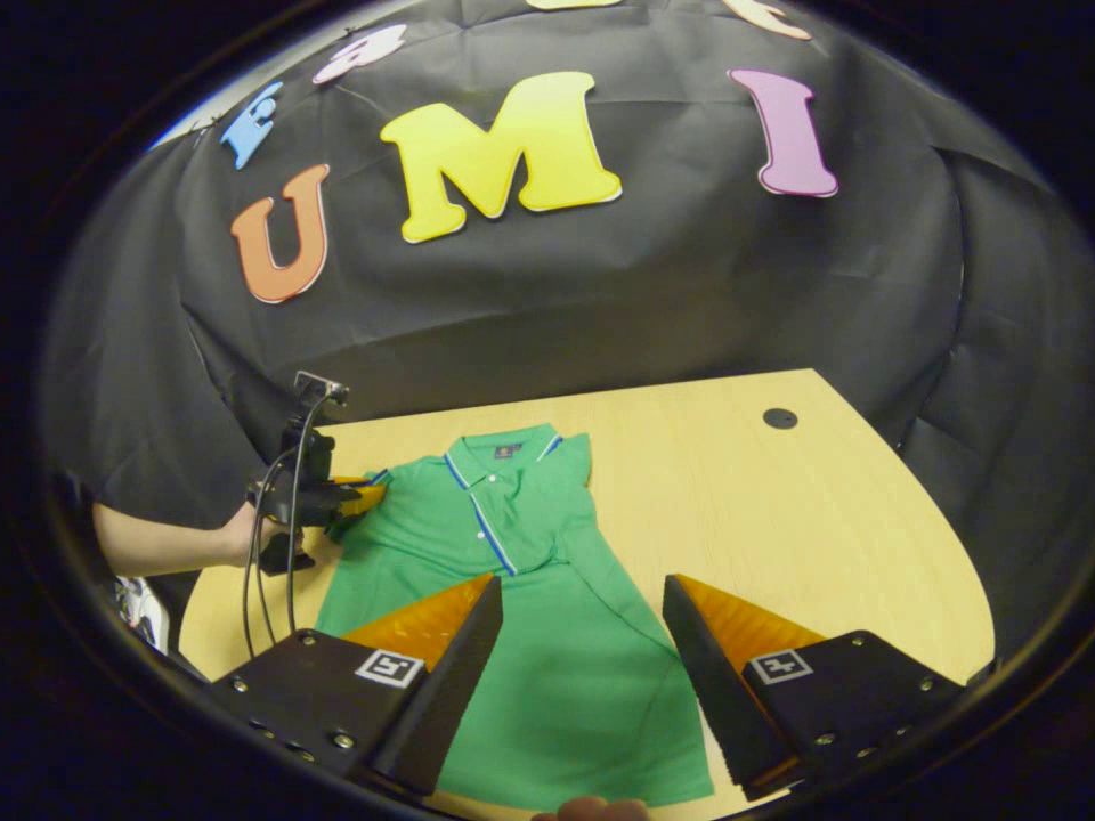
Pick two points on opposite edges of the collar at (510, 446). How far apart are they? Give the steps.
True size ≈ 16.8 cm
Edge pixels: (449, 469), (554, 430)
Size in pixels = √((554 − 449)² + (469 − 430)²) = 112 px
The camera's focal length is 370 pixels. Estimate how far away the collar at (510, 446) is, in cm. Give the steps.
Distance from the camera = focal length × true size ÷ size in pixels = 370 × 16.8 ÷ 112 = 55.5 cm
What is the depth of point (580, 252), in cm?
48.0
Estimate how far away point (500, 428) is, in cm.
58.4
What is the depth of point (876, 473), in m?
0.342
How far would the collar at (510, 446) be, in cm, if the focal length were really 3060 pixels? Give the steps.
Distance from the camera = focal length × true size ÷ size in pixels = 3060 × 16.8 ÷ 112 = 459.0 cm
